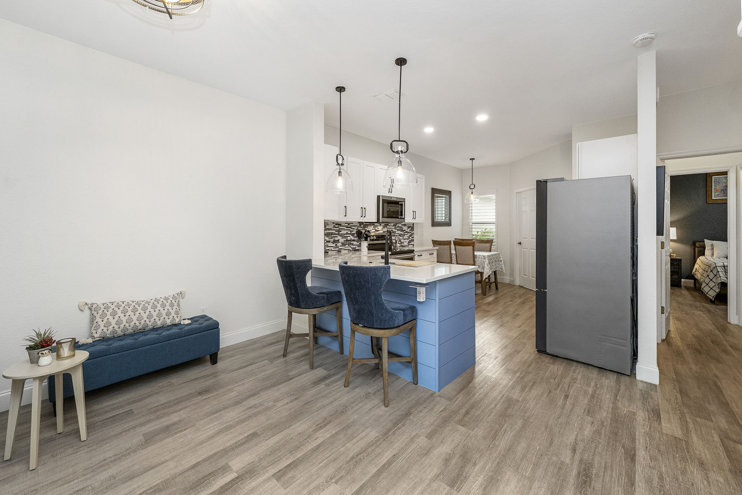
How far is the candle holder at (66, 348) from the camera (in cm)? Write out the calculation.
Edge pixels: (65, 338), (65, 359)
Real size ≈ 12.9 cm
Size in pixels = 359 - 338 = 21 px
Focal length ≈ 290 px
Distance from the camera = focal length × real size / size in pixels = 290 × 12.9 / 21 = 178.1 cm
